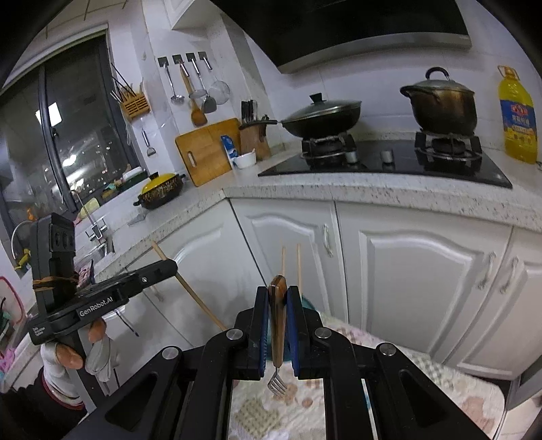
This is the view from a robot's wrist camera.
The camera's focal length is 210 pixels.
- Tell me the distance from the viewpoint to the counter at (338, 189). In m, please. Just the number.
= 0.432
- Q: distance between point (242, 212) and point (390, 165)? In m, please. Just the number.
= 0.545
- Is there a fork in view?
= Yes.
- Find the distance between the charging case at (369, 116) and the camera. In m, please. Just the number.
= Not found.
